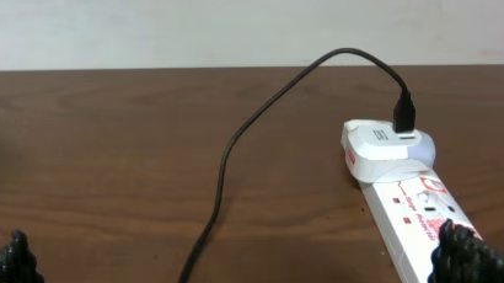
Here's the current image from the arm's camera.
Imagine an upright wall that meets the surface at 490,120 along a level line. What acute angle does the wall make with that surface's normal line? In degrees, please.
0 degrees
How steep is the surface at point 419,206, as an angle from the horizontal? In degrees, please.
2 degrees
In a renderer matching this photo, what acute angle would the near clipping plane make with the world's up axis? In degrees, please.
33 degrees
